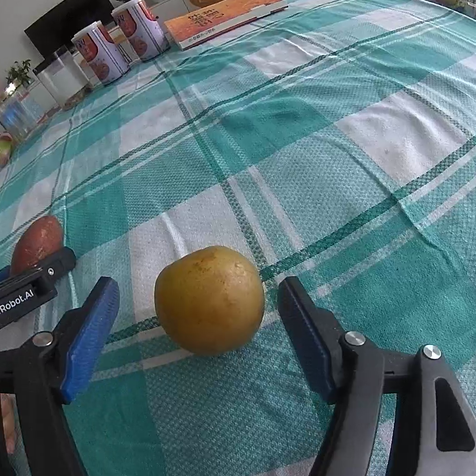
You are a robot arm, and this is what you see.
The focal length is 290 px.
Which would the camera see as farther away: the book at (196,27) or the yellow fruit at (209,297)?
The book
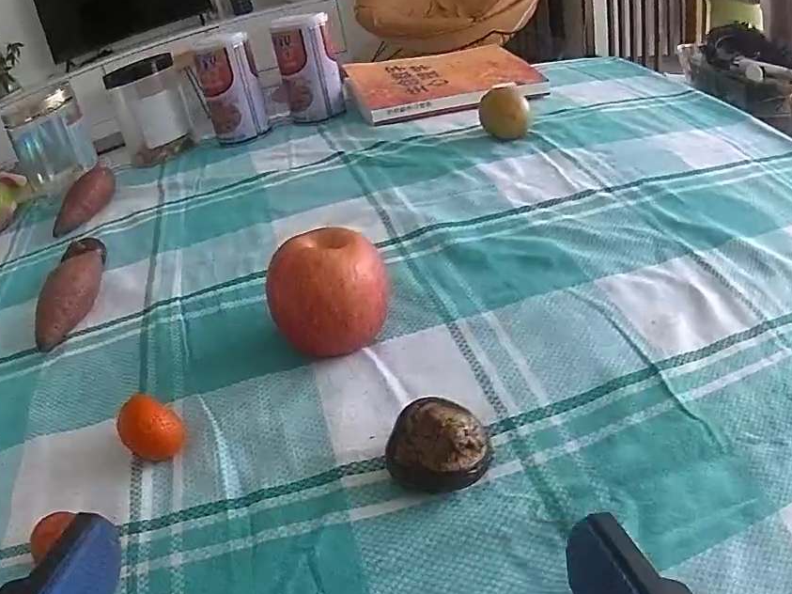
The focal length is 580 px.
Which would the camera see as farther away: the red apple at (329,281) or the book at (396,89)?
The book
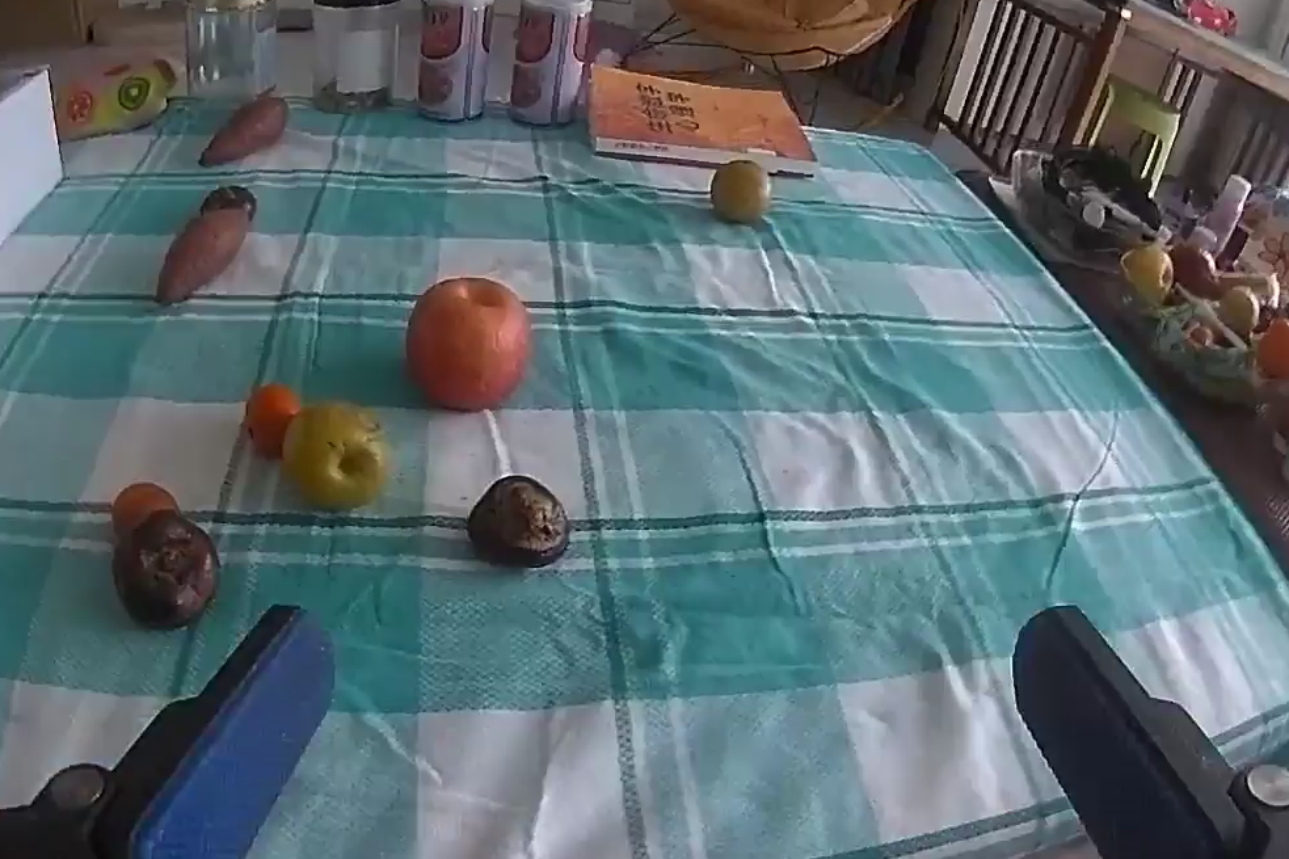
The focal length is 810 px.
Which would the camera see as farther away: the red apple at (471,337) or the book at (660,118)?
The book
